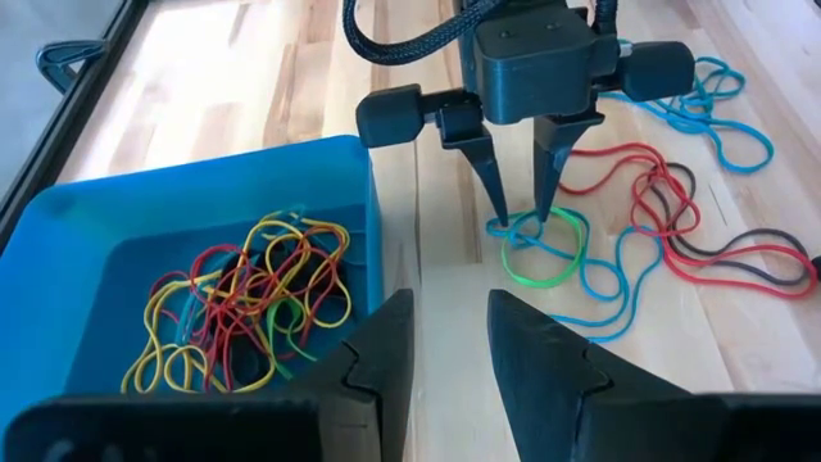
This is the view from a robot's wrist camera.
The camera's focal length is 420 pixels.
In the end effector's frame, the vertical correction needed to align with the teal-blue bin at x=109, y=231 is 2 inches down.
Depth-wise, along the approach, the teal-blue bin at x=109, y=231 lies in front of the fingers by 9 inches.
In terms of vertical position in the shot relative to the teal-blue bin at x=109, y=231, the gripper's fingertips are further down.
